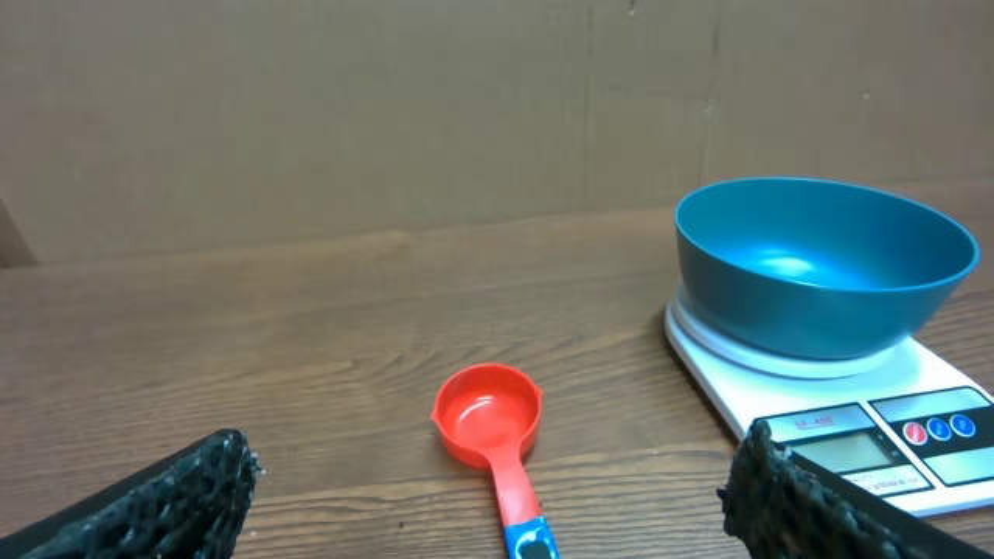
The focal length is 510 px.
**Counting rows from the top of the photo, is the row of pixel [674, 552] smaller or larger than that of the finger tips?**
larger

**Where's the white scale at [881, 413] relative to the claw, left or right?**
right

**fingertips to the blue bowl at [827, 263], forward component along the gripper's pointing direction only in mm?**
280mm

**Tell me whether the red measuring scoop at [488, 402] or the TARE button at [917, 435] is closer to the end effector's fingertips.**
the red measuring scoop

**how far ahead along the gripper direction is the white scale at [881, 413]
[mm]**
155mm

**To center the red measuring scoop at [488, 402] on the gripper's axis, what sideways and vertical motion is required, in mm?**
left 6mm, down 141mm

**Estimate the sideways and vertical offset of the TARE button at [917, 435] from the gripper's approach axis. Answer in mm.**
right 232mm, down 127mm

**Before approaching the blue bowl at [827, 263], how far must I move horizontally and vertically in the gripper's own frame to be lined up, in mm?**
right 251mm, down 84mm

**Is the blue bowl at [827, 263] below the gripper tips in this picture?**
no

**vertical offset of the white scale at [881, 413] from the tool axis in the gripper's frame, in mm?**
down 124mm

